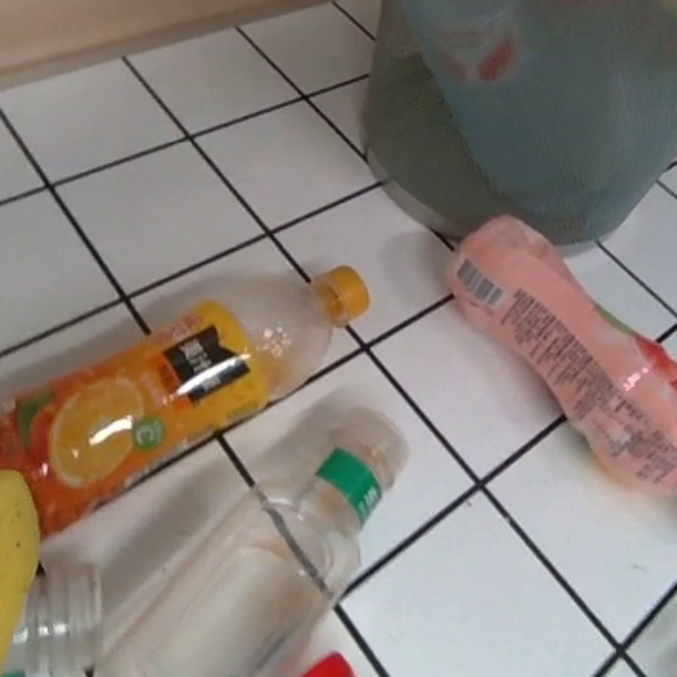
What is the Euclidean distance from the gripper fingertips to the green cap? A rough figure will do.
about 255 millimetres
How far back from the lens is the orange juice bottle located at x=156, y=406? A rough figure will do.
about 334 millimetres
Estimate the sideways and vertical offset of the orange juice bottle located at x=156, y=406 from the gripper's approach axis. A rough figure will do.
left by 98 millimetres / down by 144 millimetres
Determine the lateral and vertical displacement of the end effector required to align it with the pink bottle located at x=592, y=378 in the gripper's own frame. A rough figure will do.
right by 114 millimetres / down by 168 millimetres
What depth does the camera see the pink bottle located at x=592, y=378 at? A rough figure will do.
about 392 millimetres
